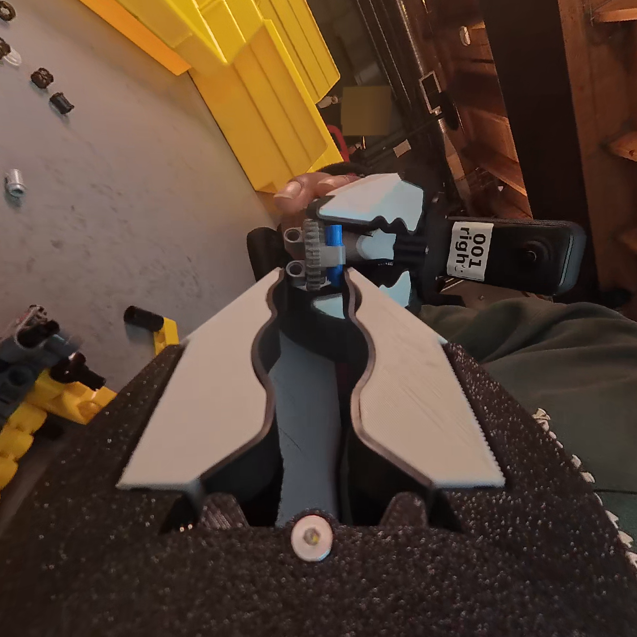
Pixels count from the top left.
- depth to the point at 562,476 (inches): 2.6
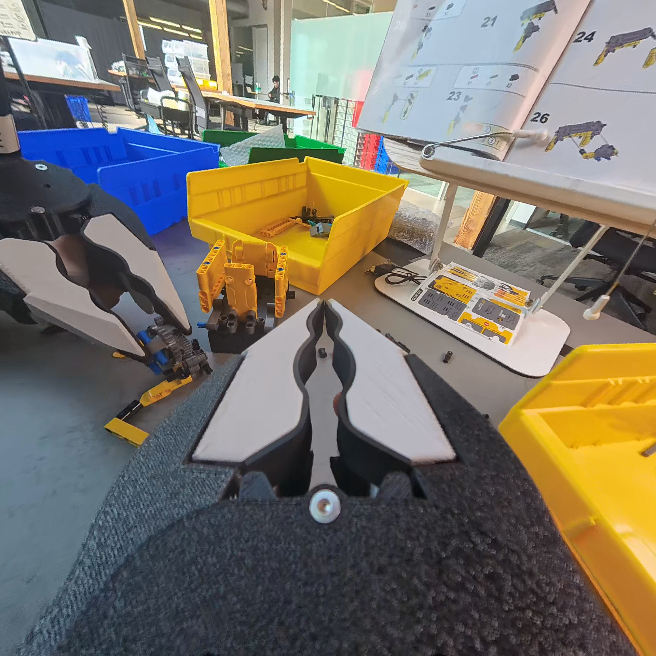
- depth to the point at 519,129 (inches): 9.6
